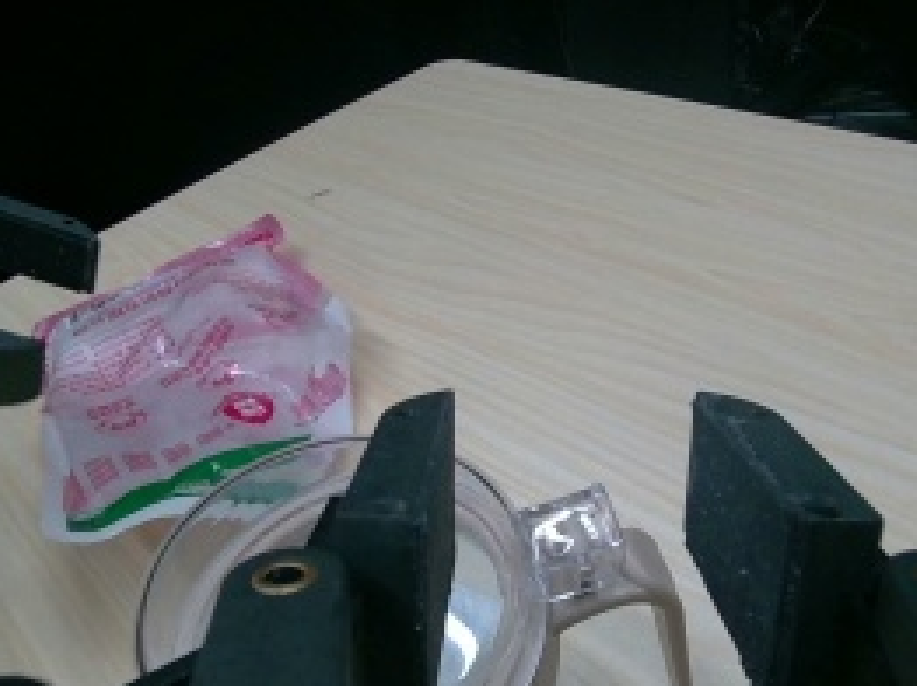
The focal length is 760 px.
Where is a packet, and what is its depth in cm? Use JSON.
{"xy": [197, 358], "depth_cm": 32.2}
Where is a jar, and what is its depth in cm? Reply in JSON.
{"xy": [551, 561], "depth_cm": 15.8}
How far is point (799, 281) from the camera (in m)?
0.36
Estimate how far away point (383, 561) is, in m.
0.07
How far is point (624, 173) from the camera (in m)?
0.47
